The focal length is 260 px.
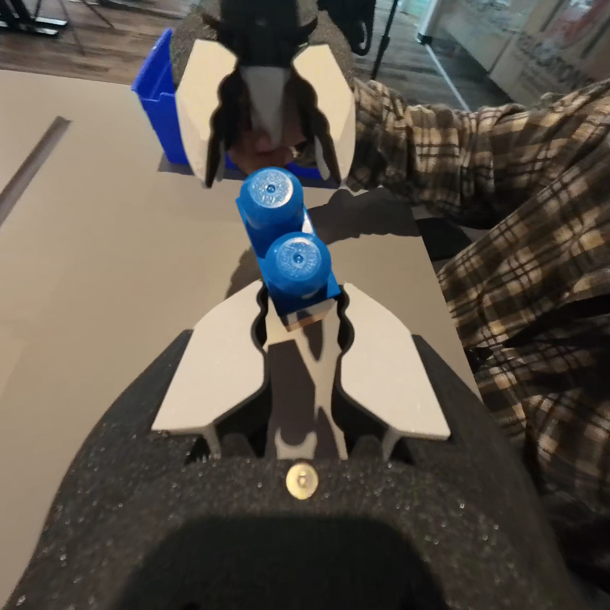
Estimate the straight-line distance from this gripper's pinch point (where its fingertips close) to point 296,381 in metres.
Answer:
0.164

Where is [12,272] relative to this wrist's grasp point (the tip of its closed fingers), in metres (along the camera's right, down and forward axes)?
(-0.335, -0.027, 0.150)

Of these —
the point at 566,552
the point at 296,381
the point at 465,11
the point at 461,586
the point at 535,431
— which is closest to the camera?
the point at 461,586

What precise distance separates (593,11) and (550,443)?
297.1cm

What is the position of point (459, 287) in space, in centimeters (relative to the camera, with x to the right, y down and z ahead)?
(25.5, -2.9, 42.2)

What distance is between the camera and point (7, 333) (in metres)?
0.262

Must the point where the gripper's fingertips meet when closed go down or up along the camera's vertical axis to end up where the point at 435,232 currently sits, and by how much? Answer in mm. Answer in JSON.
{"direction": "up", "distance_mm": 130}

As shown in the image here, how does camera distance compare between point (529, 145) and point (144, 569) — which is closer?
point (144, 569)

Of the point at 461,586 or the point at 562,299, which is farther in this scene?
the point at 562,299

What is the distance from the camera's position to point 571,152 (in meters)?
0.290

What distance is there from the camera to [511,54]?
2.212 metres

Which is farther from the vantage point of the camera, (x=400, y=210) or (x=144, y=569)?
(x=400, y=210)

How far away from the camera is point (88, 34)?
6.870 ft

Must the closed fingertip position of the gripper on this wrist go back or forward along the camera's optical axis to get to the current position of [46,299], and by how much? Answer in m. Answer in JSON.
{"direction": "forward", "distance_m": 0.141}

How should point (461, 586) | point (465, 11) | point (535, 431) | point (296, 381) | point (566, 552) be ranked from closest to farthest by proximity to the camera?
1. point (461, 586)
2. point (296, 381)
3. point (535, 431)
4. point (566, 552)
5. point (465, 11)

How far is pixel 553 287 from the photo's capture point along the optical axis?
29.5 centimetres

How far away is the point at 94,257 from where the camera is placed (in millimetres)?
317

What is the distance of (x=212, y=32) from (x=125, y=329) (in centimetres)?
26.9

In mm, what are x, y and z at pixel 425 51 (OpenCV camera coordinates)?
(1401, -2956, 2982)

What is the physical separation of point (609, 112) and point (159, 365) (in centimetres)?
46.1

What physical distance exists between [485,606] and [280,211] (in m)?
0.112

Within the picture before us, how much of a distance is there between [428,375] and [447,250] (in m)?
0.474

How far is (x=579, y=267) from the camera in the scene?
0.888ft

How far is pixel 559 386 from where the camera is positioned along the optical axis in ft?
0.931

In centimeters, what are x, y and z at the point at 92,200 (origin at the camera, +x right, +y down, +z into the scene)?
(-29.8, -14.7, 36.0)

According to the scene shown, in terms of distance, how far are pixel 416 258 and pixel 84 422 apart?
0.441 metres

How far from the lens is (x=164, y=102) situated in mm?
335
